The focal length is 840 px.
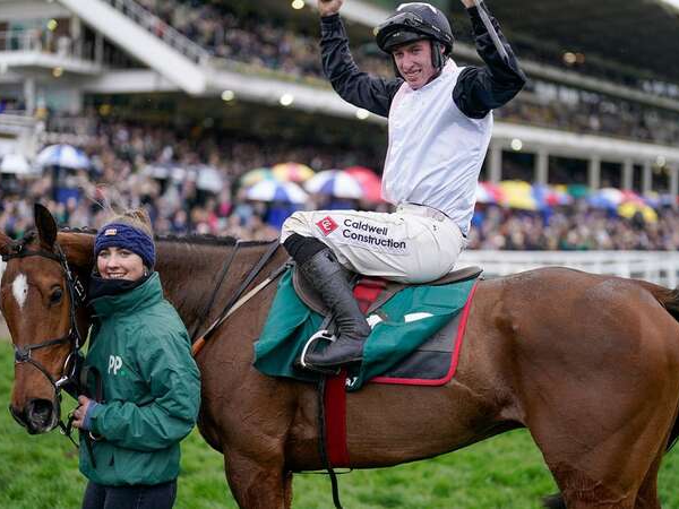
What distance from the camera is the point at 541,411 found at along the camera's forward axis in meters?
3.12

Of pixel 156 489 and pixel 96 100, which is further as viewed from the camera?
pixel 96 100

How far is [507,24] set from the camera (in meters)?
38.0

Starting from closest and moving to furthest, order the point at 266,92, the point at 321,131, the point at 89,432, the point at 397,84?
the point at 89,432 < the point at 397,84 < the point at 266,92 < the point at 321,131

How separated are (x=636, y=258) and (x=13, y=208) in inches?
467

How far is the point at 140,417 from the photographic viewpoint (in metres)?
2.93

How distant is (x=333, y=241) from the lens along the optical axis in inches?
133

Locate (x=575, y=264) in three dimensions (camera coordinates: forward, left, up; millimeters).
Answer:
(17296, -4922, -201)

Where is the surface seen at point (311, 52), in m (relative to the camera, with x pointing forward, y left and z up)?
(29.99, 0.99, 7.23)

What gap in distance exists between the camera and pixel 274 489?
3266 millimetres

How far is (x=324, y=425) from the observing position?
10.8ft

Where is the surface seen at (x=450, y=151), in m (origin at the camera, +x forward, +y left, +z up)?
(3.39, -0.45, 0.42)

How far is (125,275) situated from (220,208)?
1576cm

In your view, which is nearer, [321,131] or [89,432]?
[89,432]

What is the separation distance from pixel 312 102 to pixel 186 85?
4838 millimetres

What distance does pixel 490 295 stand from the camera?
3341 mm

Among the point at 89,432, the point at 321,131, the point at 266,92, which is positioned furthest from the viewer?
the point at 321,131

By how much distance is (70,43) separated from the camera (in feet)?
84.9

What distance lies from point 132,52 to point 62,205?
35.8 feet

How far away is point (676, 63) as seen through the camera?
5129 centimetres

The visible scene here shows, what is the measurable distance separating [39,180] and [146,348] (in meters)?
14.0

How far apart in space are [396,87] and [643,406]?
172 cm

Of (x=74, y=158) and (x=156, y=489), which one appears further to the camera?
(x=74, y=158)
